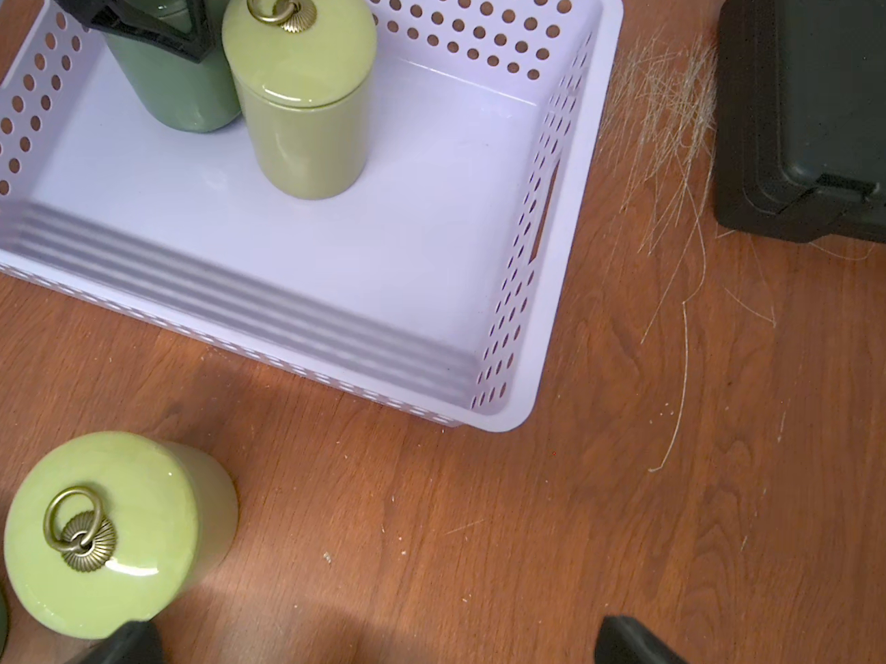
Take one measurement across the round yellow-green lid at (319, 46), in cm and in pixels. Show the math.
True size: about 7.7 cm
Edges: (223, 46), (376, 46)
Apparent size = 376 - 223 = 153 px
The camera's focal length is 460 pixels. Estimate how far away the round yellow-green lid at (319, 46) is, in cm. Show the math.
Depth = focal length * true size / apparent size = 460 * 7.7 / 153 = 23.2 cm
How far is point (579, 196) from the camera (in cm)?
23.7
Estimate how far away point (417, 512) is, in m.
0.281
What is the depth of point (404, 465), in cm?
28.6
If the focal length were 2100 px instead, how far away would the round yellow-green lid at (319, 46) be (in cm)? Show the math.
Depth = focal length * true size / apparent size = 2100 * 7.7 / 153 = 105.7 cm
